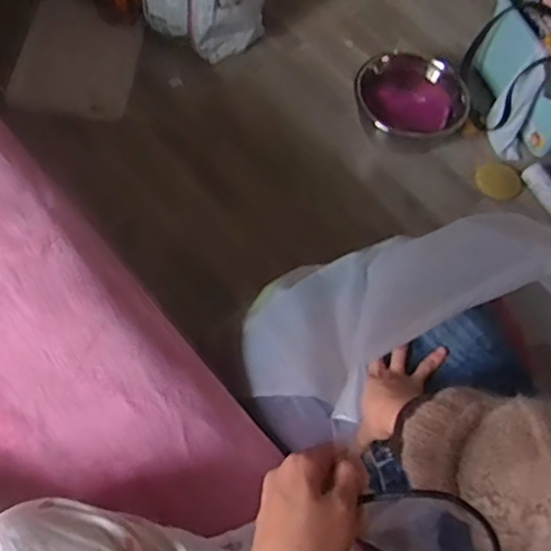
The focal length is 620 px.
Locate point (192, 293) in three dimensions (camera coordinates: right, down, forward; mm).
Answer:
(-168, 35, 1232)

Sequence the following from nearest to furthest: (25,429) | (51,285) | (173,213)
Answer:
1. (25,429)
2. (51,285)
3. (173,213)

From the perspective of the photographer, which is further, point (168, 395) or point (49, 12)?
point (49, 12)

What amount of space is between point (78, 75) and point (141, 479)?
1.096 metres

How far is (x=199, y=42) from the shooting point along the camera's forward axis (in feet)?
4.648

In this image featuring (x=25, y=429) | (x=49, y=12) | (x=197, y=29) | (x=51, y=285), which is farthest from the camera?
(x=49, y=12)

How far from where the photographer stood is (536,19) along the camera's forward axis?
4.332 ft

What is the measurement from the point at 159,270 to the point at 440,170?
2.237ft

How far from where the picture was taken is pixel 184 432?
0.638 metres

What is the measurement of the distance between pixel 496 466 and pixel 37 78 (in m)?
1.316

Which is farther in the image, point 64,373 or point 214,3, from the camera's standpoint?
point 214,3

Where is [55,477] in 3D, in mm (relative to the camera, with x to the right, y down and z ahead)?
(-213, 196, 591)

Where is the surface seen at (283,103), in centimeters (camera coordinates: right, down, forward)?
(1.9, -40.2, 142.6)

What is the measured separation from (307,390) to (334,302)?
170mm

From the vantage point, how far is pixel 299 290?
2.480ft

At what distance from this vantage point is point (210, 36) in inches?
55.03

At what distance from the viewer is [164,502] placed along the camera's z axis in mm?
606

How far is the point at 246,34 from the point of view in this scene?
56.53 inches

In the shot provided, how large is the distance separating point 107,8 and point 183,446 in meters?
1.242

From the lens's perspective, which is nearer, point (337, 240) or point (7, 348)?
point (7, 348)

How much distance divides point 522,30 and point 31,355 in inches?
48.60

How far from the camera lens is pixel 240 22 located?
4.549 ft

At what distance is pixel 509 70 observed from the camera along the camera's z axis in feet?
4.716
